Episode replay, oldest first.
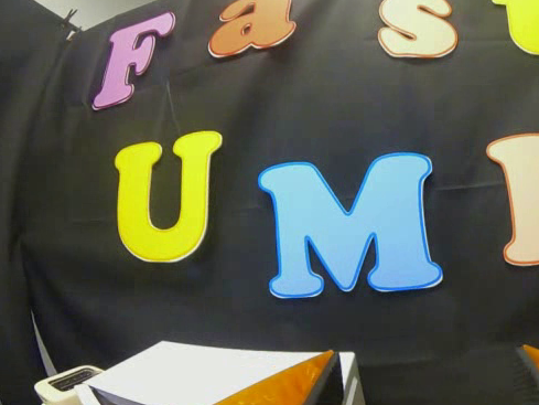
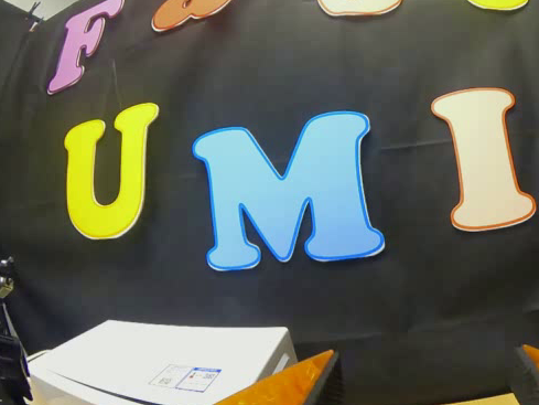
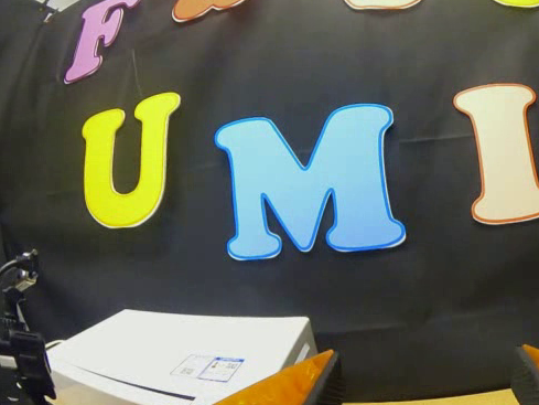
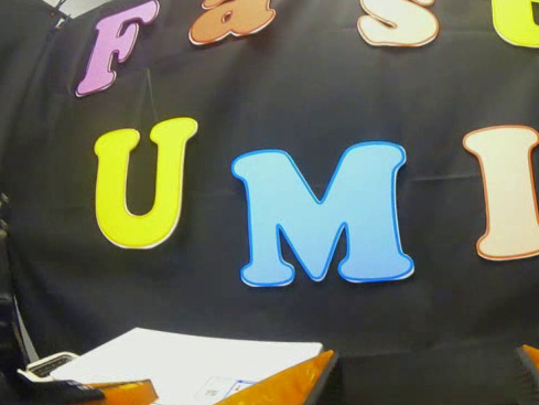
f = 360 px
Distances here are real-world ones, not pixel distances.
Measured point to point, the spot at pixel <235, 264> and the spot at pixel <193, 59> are 0.545 meters apart.
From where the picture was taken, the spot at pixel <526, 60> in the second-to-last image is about 0.523 meters away.
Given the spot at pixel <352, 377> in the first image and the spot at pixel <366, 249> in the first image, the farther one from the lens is the spot at pixel <366, 249> in the first image.
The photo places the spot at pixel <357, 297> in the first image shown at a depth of 0.668 meters.
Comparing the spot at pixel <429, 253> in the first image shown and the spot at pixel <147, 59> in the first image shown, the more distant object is the spot at pixel <147, 59> in the first image shown.
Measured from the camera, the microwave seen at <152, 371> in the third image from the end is 0.444 meters away.
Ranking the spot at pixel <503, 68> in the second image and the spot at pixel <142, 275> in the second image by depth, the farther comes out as the spot at pixel <142, 275> in the second image.
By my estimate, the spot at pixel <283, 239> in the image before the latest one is 0.688 meters from the camera.
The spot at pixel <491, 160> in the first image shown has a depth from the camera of 0.603 meters.
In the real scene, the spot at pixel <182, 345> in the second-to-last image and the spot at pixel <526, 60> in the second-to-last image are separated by 0.877 meters, point to point.
